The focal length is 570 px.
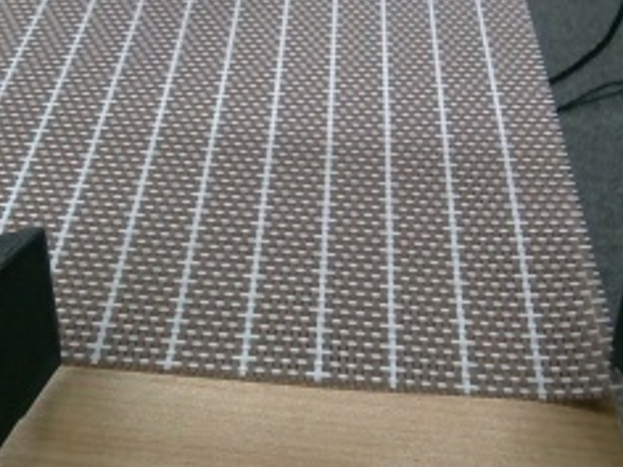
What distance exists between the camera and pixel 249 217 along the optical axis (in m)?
0.12

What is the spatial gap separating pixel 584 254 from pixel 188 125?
88 mm

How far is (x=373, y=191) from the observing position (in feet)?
0.40

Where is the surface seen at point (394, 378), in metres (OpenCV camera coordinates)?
(0.014, 0.025, 0.102)

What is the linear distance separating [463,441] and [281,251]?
0.05 metres

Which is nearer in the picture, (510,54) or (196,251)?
(196,251)

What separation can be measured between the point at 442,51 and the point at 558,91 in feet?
3.51

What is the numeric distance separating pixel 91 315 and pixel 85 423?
0.02 metres

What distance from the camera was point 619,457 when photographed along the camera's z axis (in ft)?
0.32

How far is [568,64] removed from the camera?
1.13m

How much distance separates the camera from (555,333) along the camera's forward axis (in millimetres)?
108

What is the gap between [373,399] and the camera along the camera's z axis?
0.326 feet

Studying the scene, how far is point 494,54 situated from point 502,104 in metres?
0.02

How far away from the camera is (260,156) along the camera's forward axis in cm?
12.5

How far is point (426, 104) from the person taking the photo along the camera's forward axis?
13.5cm

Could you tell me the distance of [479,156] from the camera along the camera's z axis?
128 millimetres

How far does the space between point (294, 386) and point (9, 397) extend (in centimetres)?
4.5

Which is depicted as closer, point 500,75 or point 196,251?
point 196,251

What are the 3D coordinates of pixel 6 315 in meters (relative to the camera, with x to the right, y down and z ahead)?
(-0.039, 0.010, 0.072)

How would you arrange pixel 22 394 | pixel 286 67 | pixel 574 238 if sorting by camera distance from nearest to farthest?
pixel 22 394
pixel 574 238
pixel 286 67

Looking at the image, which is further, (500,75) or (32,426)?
(500,75)

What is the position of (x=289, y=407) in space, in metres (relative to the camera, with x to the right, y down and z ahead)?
(-0.004, 0.029, 0.098)

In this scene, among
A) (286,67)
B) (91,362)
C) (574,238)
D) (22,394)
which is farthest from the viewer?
(286,67)
